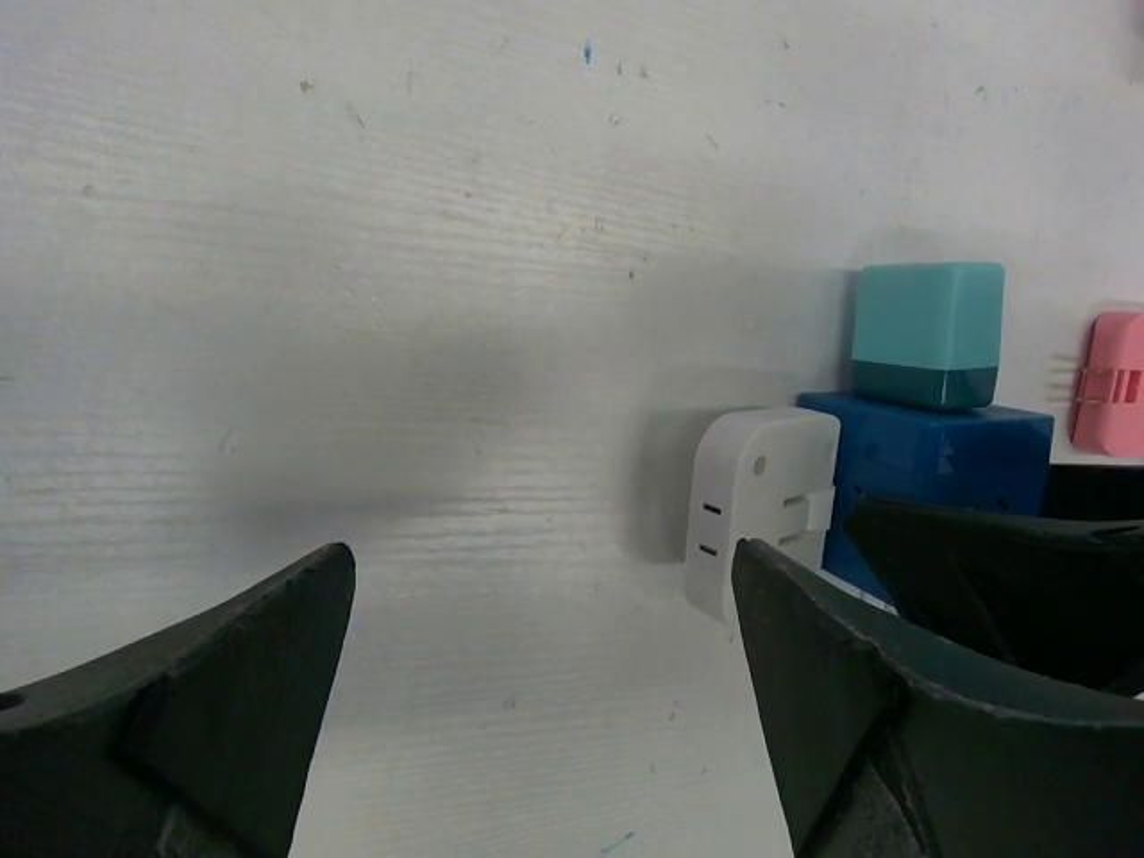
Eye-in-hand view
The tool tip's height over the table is 6.6 centimeters.
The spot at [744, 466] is 3.8 centimeters above the table.
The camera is 19.8 centimeters above the table.
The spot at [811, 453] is 3.2 centimeters above the table.
